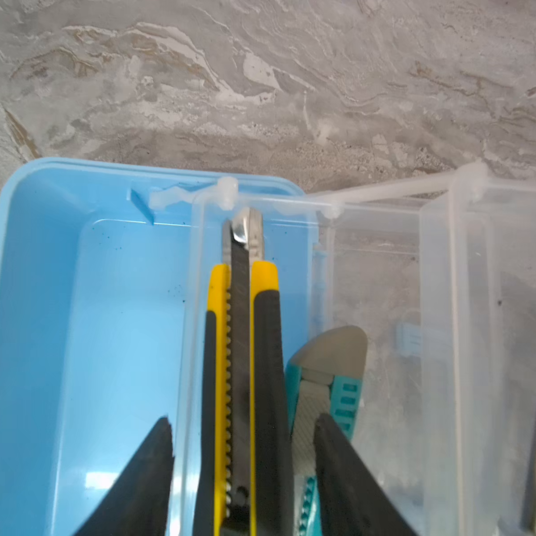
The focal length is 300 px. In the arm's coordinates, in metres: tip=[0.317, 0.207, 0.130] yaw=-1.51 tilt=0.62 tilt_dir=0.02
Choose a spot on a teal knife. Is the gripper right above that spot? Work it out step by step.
Teal knife: pixel (329, 371)
Spot straight below the gripper: (235, 434)
Offset right in the picture ≈ 0.041 m
Offset up in the picture ≈ 0.013 m
Picture right, in the arm's axes = (cos(yaw), sin(yaw)) = (cos(-1.51), sin(-1.51)) = (0.061, -0.998)
Picture up, in the arm's axes = (-sin(yaw), cos(yaw)) = (0.998, 0.061)
Move = offset right × picture right + offset up × picture up = 0.041 × (0.061, -0.998) + 0.013 × (0.998, 0.061) = (0.015, -0.040) m
Target = tip + move = (0.317, 0.207) + (0.015, -0.040) = (0.332, 0.167) m
Length of the move = √(0.015² + (-0.040)²) = 0.043 m
Lined up (within 0.02 m)? 0.043 ≥ 0.02, so no
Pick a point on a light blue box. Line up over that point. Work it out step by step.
Light blue box: pixel (90, 325)
Spot straight below the gripper: (235, 434)
Offset right in the picture ≈ -0.095 m
Offset up in the picture ≈ 0.028 m
Picture right, in the arm's axes = (cos(yaw), sin(yaw)) = (cos(-1.51), sin(-1.51)) = (0.061, -0.998)
Picture up, in the arm's axes = (-sin(yaw), cos(yaw)) = (0.998, 0.061)
Move = offset right × picture right + offset up × picture up = -0.095 × (0.061, -0.998) + 0.028 × (0.998, 0.061) = (0.022, 0.097) m
Target = tip + move = (0.317, 0.207) + (0.022, 0.097) = (0.339, 0.304) m
Length of the move = √(0.022² + 0.097²) = 0.099 m
Lined up to begin with (within 0.02 m)? 0.099 ≥ 0.02, so no
